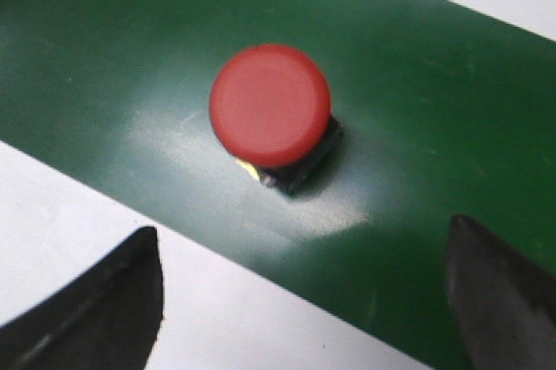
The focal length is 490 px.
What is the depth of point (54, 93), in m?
0.23
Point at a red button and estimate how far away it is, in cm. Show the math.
Location: (269, 94)
Edges: (270, 44), (270, 167)
Size in the image = 167 - 44 = 123 px
Physical size ~ 3.8 cm
Distance = focal length * physical size / size in the image = 490 * 3.8 / 123 = 15.1 cm
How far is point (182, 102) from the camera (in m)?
0.23
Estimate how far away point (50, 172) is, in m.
0.29
